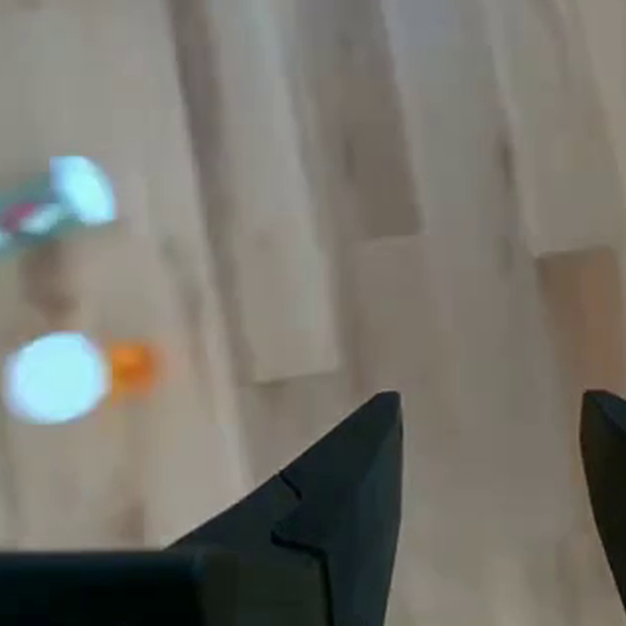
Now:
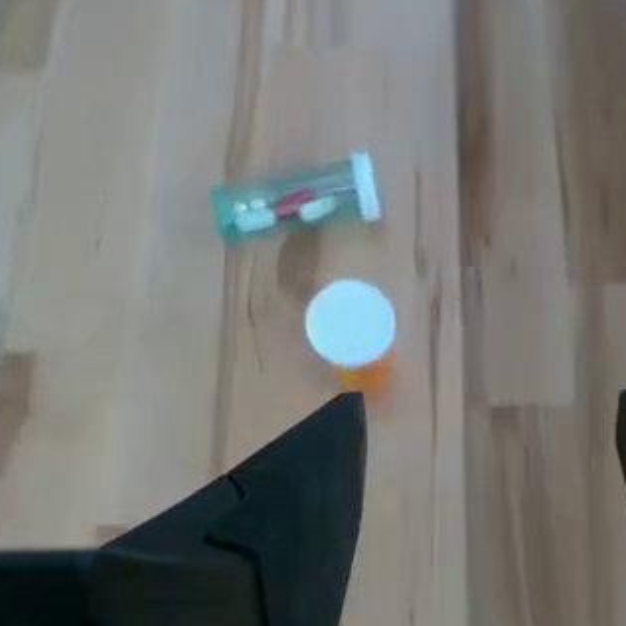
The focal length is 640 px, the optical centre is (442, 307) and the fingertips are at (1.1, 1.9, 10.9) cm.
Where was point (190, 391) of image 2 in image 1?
out of view
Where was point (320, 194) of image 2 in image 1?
[48, 203]
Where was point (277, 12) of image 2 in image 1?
out of view
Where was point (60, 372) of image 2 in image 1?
out of view
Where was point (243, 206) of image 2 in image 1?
out of view
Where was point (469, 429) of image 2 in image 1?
[242, 409]
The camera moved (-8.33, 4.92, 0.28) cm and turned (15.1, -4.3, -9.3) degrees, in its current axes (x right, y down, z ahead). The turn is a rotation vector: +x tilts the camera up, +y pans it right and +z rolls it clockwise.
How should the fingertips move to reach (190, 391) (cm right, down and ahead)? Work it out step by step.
Same point in image 1: out of view, so can't triangulate
Estimated depth ≈ 24.1 cm
Right of the camera = (x - centre x) * depth / focal length = (190 - 442) * 24.1 / 640 = -9.5 cm
Down from the camera = (y - centre y) * depth / focal length = (391 - 307) * 24.1 / 640 = 3.2 cm
From the fingertips = (right, down, depth) - fingertips = (-9.5, 3.2, 24.1) - (1.1, 1.9, 10.9) = (-10.6, 1.3, 13.2) cm
Between the fingers? no
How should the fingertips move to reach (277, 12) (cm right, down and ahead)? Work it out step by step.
Same point in image 1: out of view, so can't triangulate
Estimated depth ≈ 29.4 cm
Right of the camera = (x - centre x) * depth / focal length = (277 - 442) * 29.4 / 640 = -7.6 cm
Down from the camera = (y - centre y) * depth / focal length = (12 - 307) * 29.4 / 640 = -13.6 cm
From the fingertips = (right, down, depth) - fingertips = (-7.6, -13.6, 29.4) - (1.1, 1.9, 10.9) = (-8.7, -15.5, 18.5) cm
Between the fingers? no
